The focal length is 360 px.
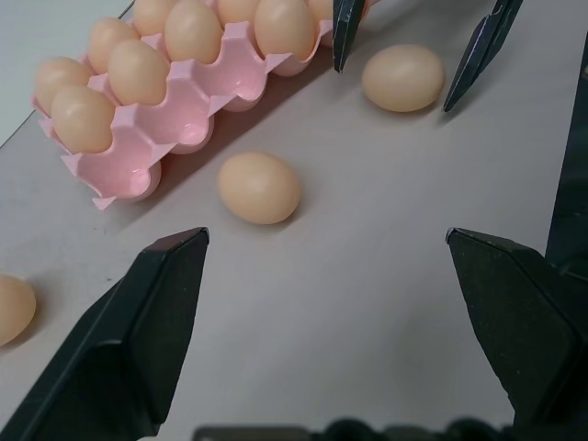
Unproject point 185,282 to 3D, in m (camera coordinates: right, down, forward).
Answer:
(-0.025, 0.014, 0.083)

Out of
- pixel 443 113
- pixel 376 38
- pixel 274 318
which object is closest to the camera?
pixel 274 318

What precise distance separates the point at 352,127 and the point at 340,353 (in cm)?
13.6

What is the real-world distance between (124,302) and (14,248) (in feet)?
0.75

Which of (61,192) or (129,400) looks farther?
(61,192)

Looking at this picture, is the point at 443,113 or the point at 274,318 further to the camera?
the point at 443,113

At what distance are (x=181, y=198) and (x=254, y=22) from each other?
0.421ft

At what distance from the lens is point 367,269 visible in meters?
0.18

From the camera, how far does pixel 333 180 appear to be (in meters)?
0.21

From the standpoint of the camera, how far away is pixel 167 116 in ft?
0.76

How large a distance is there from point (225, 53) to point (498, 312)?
0.22 metres

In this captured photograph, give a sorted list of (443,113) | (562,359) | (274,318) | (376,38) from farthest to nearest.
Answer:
1. (376,38)
2. (443,113)
3. (274,318)
4. (562,359)

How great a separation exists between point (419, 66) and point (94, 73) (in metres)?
0.22

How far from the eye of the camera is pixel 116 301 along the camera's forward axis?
0.06 meters

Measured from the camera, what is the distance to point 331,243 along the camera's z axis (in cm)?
19.3

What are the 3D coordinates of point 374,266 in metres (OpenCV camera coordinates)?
(0.040, 0.022, 0.181)

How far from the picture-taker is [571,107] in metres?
0.20

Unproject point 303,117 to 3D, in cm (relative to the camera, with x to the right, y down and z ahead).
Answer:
(0.6, -6.9, 23.9)

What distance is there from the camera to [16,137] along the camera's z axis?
0.28 m

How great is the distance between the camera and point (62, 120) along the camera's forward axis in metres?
0.22

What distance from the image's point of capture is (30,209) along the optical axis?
247mm

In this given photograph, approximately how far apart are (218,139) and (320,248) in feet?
0.36

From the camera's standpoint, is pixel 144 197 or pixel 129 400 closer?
pixel 129 400
